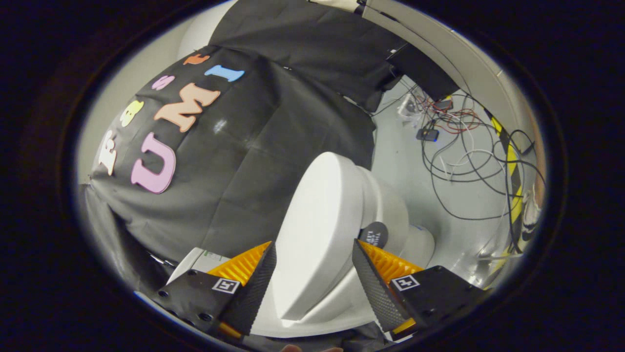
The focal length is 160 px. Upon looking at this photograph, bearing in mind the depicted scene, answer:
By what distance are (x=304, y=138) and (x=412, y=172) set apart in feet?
1.903

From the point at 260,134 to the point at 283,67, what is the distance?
644 millimetres

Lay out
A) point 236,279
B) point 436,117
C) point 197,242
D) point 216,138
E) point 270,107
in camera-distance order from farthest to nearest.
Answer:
point 270,107 → point 216,138 → point 197,242 → point 436,117 → point 236,279

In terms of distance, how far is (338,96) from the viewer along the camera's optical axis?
94.6 centimetres

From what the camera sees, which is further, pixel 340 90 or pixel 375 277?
pixel 340 90

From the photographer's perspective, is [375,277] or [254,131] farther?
[254,131]

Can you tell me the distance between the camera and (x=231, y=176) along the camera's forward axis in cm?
66.5

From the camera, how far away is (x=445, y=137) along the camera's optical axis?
41.4 cm

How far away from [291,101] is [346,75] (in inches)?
19.20

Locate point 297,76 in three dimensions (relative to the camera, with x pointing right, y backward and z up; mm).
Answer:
(-127, -833, 808)

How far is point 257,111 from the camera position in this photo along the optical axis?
2.459 ft

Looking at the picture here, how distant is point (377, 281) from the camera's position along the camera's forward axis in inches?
2.89

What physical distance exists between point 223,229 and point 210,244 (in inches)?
4.51

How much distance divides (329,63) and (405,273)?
4.183 ft

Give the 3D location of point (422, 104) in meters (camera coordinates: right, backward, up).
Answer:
(0.508, -0.548, 0.426)

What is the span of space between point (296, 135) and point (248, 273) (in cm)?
82.7

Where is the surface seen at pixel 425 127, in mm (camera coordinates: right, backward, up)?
(464, -524, 269)

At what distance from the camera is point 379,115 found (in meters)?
1.030

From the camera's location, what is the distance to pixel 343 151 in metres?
0.901

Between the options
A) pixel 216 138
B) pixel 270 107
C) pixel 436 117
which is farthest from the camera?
pixel 270 107

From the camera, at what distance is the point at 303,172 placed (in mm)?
799

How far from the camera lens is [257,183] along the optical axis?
70.6 cm
